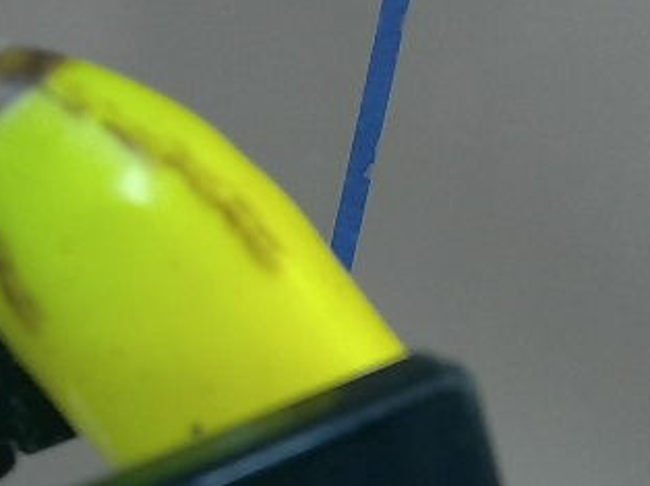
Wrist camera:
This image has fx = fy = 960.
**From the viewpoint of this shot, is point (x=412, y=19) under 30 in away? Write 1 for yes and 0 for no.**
1

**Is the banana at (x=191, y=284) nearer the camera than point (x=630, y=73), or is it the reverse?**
The banana at (x=191, y=284)

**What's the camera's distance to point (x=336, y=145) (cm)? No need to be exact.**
37 cm

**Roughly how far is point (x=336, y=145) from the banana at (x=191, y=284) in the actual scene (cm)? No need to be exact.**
27 cm

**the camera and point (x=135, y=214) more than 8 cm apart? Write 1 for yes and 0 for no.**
1

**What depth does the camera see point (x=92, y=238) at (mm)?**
105 mm

